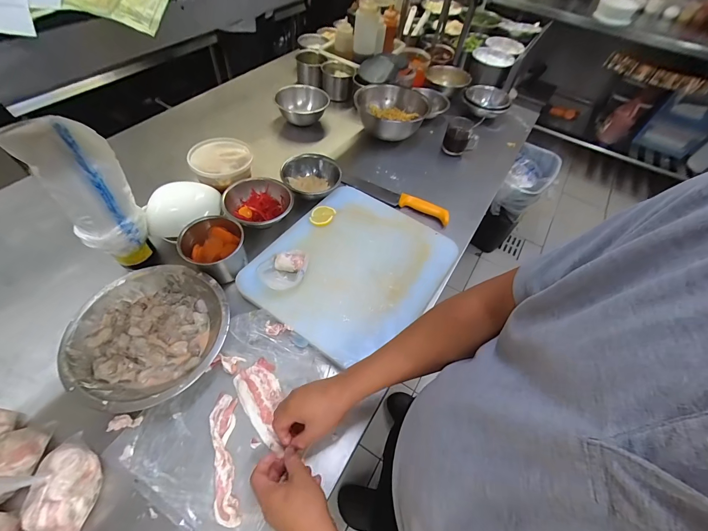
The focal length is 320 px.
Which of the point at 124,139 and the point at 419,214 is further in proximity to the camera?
the point at 124,139

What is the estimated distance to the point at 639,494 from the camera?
0.535ft

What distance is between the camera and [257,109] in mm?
1194

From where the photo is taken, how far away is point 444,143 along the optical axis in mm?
1023

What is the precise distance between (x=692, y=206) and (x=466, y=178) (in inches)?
31.27

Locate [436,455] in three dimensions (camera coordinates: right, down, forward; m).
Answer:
(0.082, 0.190, 0.316)

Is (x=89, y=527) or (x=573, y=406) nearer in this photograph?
(x=573, y=406)

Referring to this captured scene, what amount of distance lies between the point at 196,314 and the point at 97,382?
0.559 ft

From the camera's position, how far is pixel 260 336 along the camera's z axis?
58.0cm

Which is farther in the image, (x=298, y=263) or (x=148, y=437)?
(x=298, y=263)

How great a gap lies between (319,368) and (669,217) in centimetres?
50.2

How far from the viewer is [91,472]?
1.447 feet

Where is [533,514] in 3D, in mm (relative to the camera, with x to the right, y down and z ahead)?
(118, 163, 209)

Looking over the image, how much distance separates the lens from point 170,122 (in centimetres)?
104.9

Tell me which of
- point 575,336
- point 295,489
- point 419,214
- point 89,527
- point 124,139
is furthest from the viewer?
point 124,139

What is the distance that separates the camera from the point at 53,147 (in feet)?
1.456

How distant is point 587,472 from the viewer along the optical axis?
0.622ft

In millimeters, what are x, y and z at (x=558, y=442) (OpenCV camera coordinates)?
(135, 117, 210)

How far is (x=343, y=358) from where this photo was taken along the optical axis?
1.852 feet

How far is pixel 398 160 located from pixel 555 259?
0.722 m

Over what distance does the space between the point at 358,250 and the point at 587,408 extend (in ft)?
1.739

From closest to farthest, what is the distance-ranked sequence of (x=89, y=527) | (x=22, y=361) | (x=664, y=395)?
1. (x=664, y=395)
2. (x=89, y=527)
3. (x=22, y=361)

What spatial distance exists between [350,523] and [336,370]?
2.945 ft
